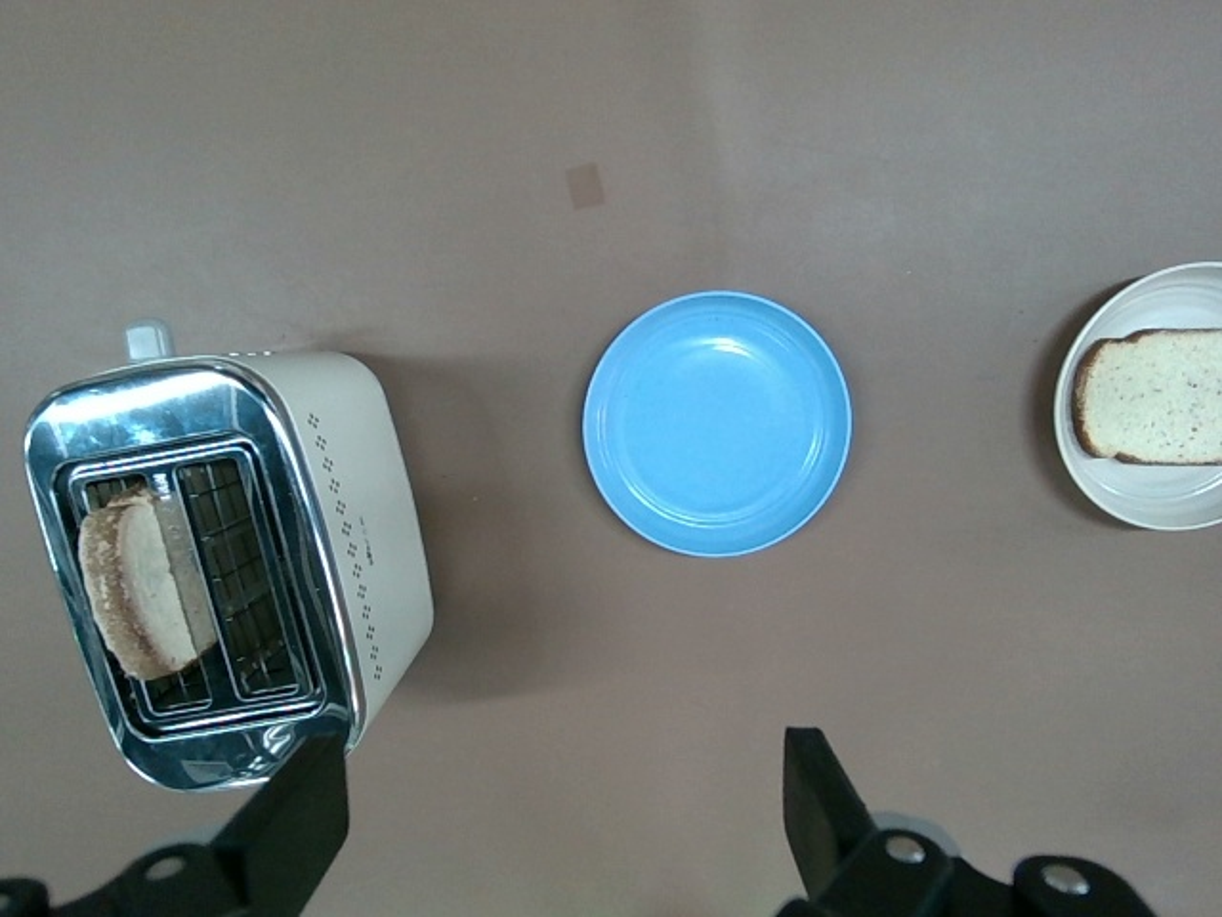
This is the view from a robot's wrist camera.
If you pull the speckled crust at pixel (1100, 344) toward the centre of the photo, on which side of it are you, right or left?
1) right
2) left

2

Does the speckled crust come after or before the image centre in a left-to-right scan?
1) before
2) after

2

